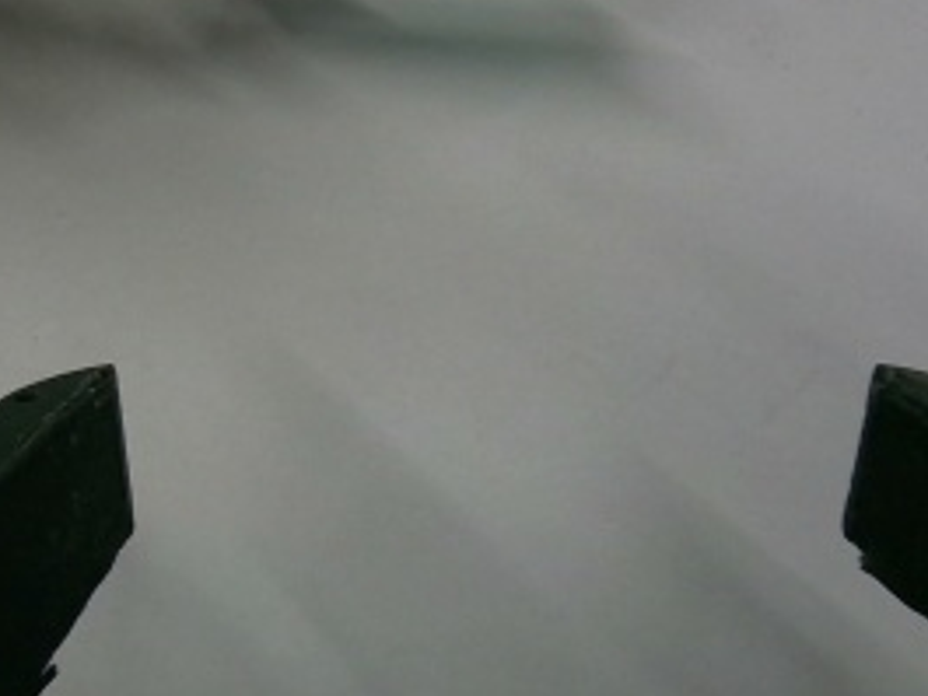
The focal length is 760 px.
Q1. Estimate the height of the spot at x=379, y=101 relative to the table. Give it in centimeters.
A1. 0.0

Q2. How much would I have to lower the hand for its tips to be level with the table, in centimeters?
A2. 2.1

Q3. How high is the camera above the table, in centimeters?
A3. 12.2

